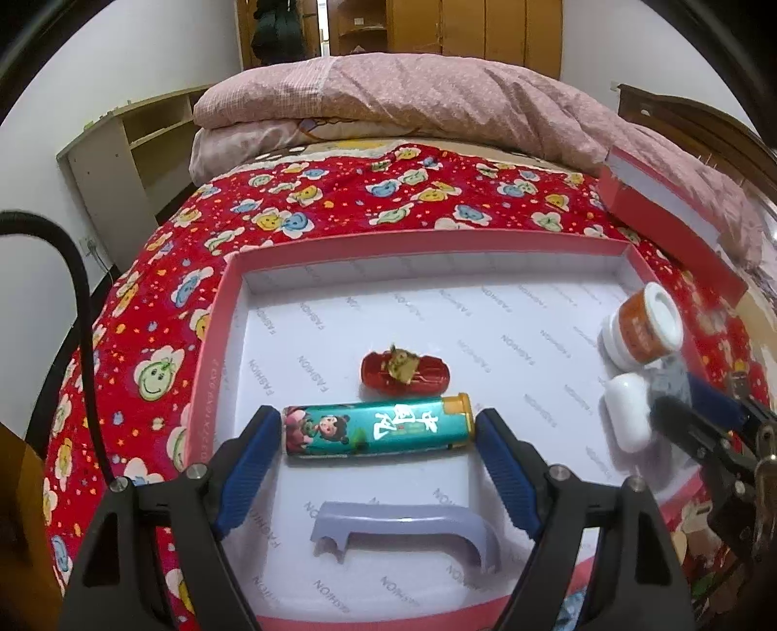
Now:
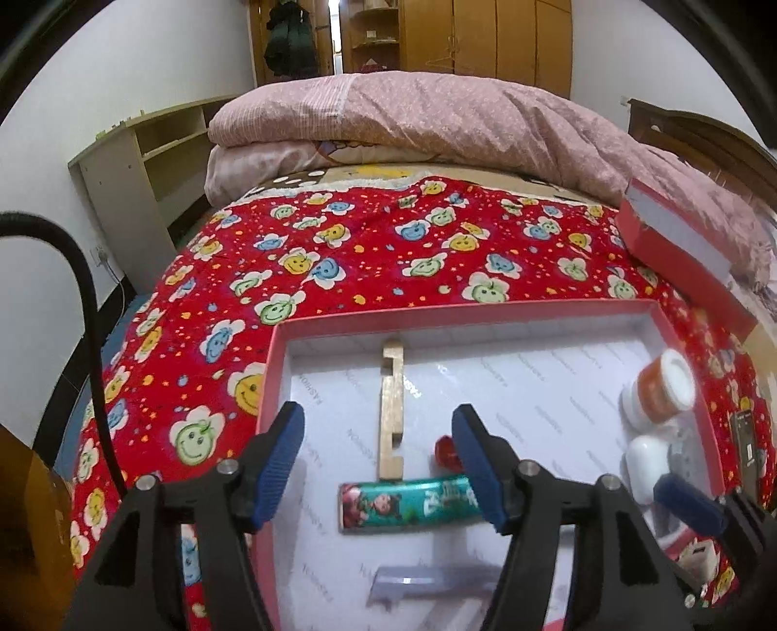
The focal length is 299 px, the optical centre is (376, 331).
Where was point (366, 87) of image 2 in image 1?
[347, 67]
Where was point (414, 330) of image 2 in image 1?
[371, 260]
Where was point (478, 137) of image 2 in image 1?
[457, 110]
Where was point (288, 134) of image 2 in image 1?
[269, 113]
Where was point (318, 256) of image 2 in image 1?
[290, 214]
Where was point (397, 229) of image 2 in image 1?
[368, 188]
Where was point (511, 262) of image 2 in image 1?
[481, 213]
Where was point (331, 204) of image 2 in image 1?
[307, 171]
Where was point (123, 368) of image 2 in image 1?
[101, 326]
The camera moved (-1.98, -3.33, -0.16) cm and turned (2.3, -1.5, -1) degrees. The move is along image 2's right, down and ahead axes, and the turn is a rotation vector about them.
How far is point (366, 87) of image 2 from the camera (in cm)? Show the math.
Match in image 1: (347, 67)
Lens distortion: too large to triangulate
Depth ≈ 48.9 cm
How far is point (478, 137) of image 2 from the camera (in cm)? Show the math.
Match in image 1: (457, 110)
Lens distortion: too large to triangulate
Depth ≈ 46.7 cm
